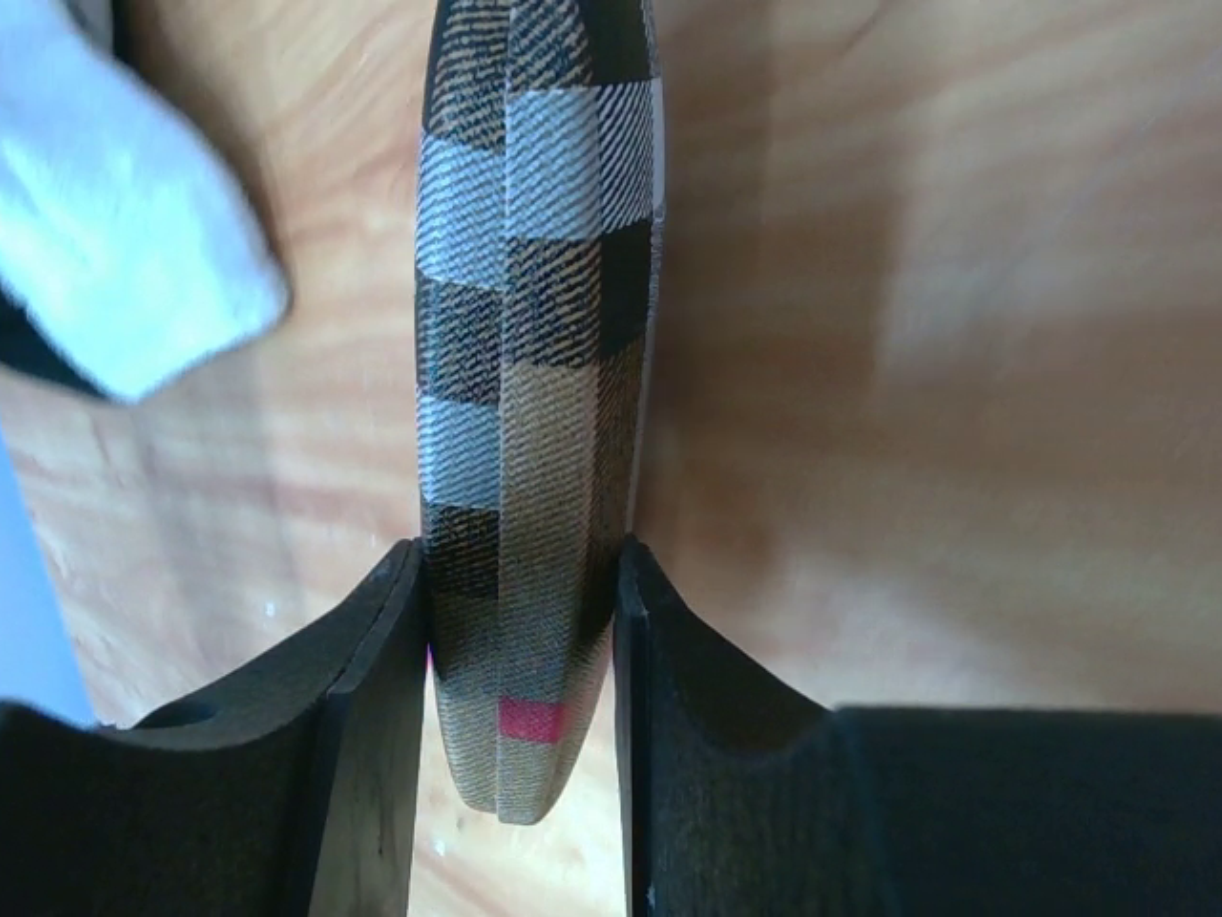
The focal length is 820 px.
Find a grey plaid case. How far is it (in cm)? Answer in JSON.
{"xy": [541, 119], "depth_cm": 10.1}
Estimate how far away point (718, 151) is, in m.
0.14
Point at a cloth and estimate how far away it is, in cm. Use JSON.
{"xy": [8, 220], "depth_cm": 23.9}
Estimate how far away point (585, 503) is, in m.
0.12
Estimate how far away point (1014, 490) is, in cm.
11.9
